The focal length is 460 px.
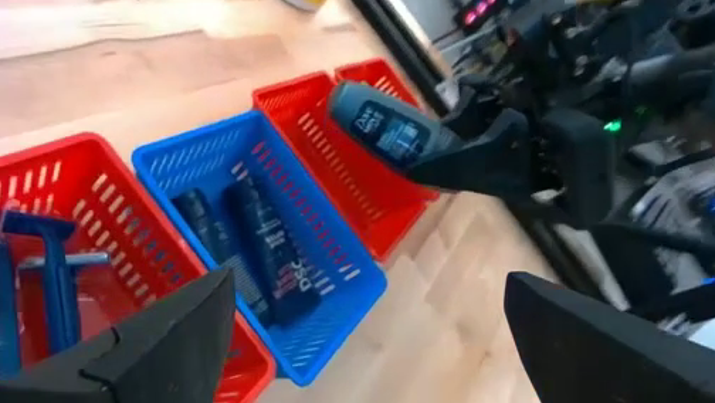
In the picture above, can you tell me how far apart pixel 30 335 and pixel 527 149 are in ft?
0.936

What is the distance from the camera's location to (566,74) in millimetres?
300

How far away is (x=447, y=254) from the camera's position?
0.513 meters

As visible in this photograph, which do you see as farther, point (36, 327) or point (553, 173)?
point (553, 173)

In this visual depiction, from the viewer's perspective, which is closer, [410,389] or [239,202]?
[239,202]

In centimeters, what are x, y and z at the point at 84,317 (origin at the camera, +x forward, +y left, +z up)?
(22.5, 14.0, -5.9)

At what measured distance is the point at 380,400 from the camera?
0.338 m

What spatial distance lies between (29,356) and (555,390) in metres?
0.221

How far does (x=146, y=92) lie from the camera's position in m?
0.331

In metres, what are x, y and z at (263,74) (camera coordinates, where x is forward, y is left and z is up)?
(0.442, 0.092, 0.123)

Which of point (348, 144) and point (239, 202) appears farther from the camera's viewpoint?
point (348, 144)

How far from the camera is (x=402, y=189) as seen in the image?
42.2 cm

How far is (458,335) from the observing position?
45.1 centimetres

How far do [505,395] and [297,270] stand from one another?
268mm

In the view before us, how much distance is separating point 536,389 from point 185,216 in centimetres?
22.6

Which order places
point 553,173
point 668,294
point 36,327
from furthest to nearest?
point 668,294, point 553,173, point 36,327

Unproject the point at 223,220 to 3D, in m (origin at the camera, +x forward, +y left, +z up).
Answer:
(0.311, 0.092, -0.013)

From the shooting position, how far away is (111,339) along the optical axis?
0.067m

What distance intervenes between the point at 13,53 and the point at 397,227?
0.977 ft

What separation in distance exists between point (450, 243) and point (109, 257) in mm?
376

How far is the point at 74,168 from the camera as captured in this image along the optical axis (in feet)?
0.725

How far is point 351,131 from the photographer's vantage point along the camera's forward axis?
326 millimetres

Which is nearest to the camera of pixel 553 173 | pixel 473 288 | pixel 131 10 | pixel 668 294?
pixel 553 173
